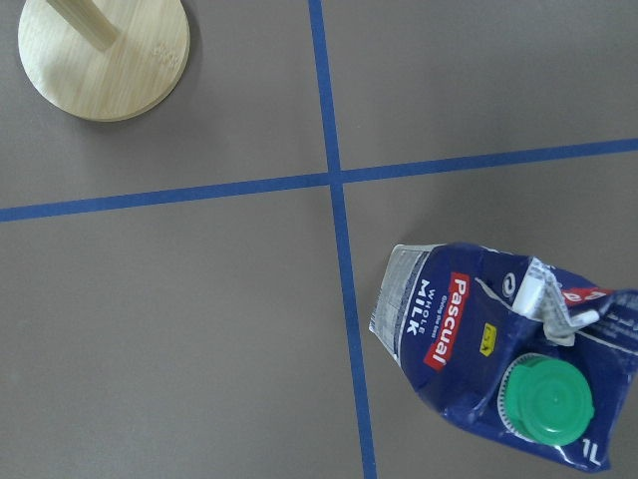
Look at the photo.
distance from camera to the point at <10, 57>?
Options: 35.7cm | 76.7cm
35.7cm
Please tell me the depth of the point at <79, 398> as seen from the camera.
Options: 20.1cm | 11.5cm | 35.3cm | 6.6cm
35.3cm
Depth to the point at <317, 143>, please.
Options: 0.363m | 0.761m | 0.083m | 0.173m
0.363m
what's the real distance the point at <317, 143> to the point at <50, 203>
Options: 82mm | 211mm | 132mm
211mm
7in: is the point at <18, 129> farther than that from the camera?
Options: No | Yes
Yes
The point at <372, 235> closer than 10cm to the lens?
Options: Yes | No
No
